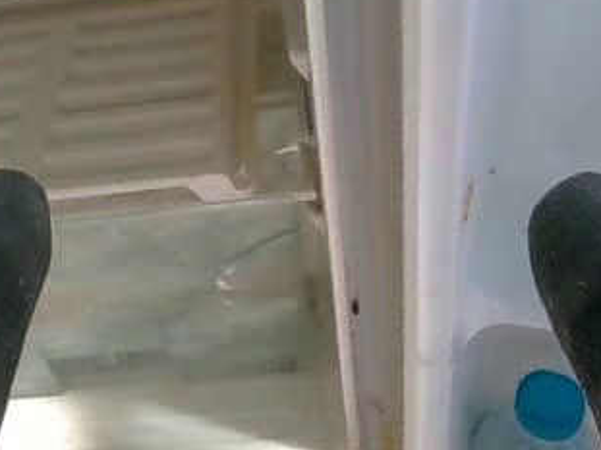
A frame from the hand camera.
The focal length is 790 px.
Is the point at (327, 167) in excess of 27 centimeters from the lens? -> Yes
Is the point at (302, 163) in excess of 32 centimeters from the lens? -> Yes
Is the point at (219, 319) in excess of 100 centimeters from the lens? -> No
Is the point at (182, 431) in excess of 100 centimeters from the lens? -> No
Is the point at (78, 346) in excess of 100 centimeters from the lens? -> No
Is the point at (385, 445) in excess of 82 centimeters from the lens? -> No
